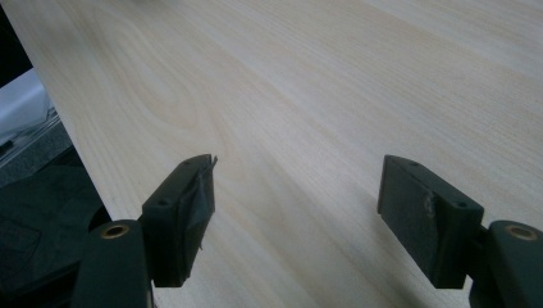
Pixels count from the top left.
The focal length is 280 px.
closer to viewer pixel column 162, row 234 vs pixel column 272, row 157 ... Pixel column 162, row 234
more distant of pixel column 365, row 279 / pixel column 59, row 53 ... Pixel column 59, row 53
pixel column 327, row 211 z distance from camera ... 12.4 centimetres
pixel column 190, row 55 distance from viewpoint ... 18.6 centimetres
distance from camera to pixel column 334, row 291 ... 11.0 centimetres
